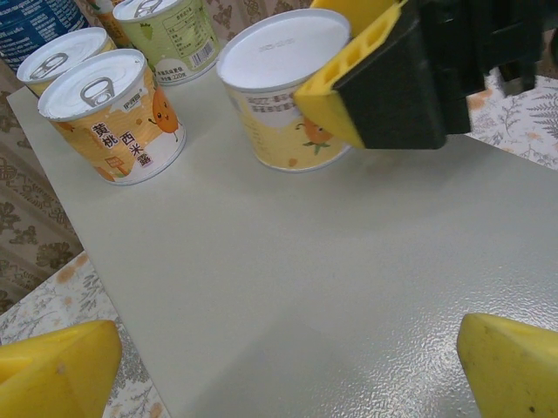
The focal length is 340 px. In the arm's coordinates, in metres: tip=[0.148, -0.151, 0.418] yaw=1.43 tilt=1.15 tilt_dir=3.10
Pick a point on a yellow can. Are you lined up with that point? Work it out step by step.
Yellow can: at (74, 47)
Where the gripper would land if it went straight down: (321, 380)
Error right in the picture ≈ -0.167 m
Error up in the picture ≈ 0.238 m
Picture right, in the arm's axes = (cos(yaw), sin(yaw)) = (cos(1.43), sin(1.43)) = (0.140, 0.990)
Picture up, in the arm's axes = (-sin(yaw), cos(yaw)) = (-0.990, 0.140)
Move = error right · picture right + error up · picture up = -0.167 · (0.140, 0.990) + 0.238 · (-0.990, 0.140) = (-0.259, -0.132) m
Target = tip + move = (0.148, -0.151) + (-0.259, -0.132) = (-0.111, -0.283) m
Length of the move = √((-0.259)² + (-0.132)²) = 0.291 m
Lined up (within 0.02 m)? 0.291 ≥ 0.02, so no
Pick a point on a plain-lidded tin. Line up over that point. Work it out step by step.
Plain-lidded tin: at (105, 104)
Where the gripper would land if it went straight down: (321, 380)
Error right in the picture ≈ -0.106 m
Error up in the picture ≈ 0.141 m
Picture right, in the arm's axes = (cos(yaw), sin(yaw)) = (cos(1.43), sin(1.43)) = (0.140, 0.990)
Picture up, in the arm's axes = (-sin(yaw), cos(yaw)) = (-0.990, 0.140)
Move = error right · picture right + error up · picture up = -0.106 · (0.140, 0.990) + 0.141 · (-0.990, 0.140) = (-0.154, -0.085) m
Target = tip + move = (0.148, -0.151) + (-0.154, -0.085) = (-0.006, -0.236) m
Length of the move = √((-0.154)² + (-0.085)²) = 0.176 m
Lined up already (within 0.02 m)? 0.176 ≥ 0.02, so no
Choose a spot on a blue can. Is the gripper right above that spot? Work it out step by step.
Blue can: at (30, 22)
Where the gripper would land if it went straight down: (321, 380)
Error right in the picture ≈ -0.202 m
Error up in the picture ≈ 0.259 m
Picture right, in the arm's axes = (cos(yaw), sin(yaw)) = (cos(1.43), sin(1.43)) = (0.140, 0.990)
Picture up, in the arm's axes = (-sin(yaw), cos(yaw)) = (-0.990, 0.140)
Move = error right · picture right + error up · picture up = -0.202 · (0.140, 0.990) + 0.259 · (-0.990, 0.140) = (-0.285, -0.164) m
Target = tip + move = (0.148, -0.151) + (-0.285, -0.164) = (-0.137, -0.315) m
Length of the move = √((-0.285)² + (-0.164)²) = 0.329 m
Lined up (within 0.02 m)? 0.329 ≥ 0.02, so no
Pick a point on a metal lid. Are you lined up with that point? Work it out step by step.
Metal lid: at (282, 50)
Where the gripper would land if it went straight down: (321, 380)
Error right in the picture ≈ 0.001 m
Error up in the picture ≈ 0.148 m
Picture right, in the arm's axes = (cos(yaw), sin(yaw)) = (cos(1.43), sin(1.43)) = (0.140, 0.990)
Picture up, in the arm's axes = (-sin(yaw), cos(yaw)) = (-0.990, 0.140)
Move = error right · picture right + error up · picture up = 0.001 · (0.140, 0.990) + 0.148 · (-0.990, 0.140) = (-0.146, 0.022) m
Target = tip + move = (0.148, -0.151) + (-0.146, 0.022) = (0.002, -0.129) m
Length of the move = √((-0.146)² + 0.022²) = 0.148 m
Lined up (within 0.02 m)? 0.148 ≥ 0.02, so no
